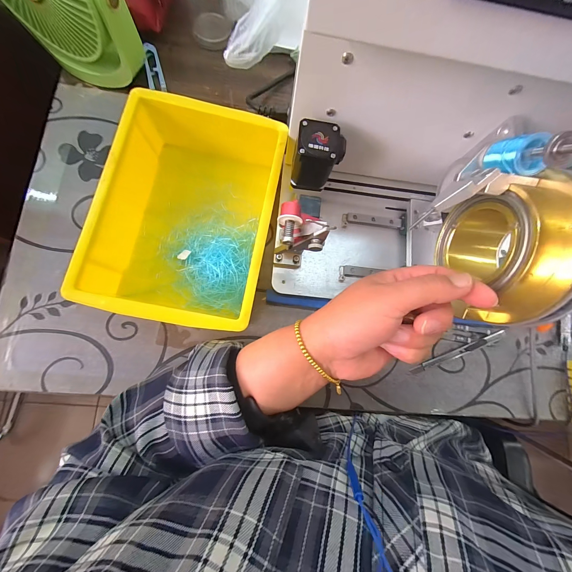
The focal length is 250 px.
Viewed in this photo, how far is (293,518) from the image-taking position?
0.517 feet

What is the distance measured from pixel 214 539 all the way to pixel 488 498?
199mm

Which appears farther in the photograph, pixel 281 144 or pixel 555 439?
pixel 555 439

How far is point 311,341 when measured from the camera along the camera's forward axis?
19.2 centimetres

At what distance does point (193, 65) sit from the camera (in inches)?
14.84

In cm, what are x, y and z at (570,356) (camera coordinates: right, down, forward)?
(39.8, 9.8, 35.1)

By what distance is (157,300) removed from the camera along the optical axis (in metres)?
0.302

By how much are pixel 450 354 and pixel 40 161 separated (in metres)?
0.595

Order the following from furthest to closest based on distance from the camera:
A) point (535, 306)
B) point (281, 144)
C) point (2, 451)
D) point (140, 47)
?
1. point (2, 451)
2. point (140, 47)
3. point (281, 144)
4. point (535, 306)

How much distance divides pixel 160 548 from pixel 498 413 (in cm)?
40.5

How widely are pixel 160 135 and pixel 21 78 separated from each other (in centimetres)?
25.4

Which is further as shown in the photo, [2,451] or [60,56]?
[2,451]

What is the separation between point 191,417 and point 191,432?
1.2 centimetres

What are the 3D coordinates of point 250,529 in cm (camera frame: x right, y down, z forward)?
(-2.0, 14.0, 14.4)

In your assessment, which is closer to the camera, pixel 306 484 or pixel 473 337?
pixel 306 484

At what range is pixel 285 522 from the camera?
154mm

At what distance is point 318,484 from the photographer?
179 millimetres

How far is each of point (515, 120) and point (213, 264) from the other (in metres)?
0.331

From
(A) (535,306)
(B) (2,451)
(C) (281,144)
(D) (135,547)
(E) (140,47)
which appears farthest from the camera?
(B) (2,451)

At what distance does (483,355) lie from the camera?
13.52 inches

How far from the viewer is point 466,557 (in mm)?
145

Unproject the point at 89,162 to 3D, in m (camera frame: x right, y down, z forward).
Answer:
(-0.260, -0.163, 0.331)

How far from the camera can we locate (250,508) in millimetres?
153
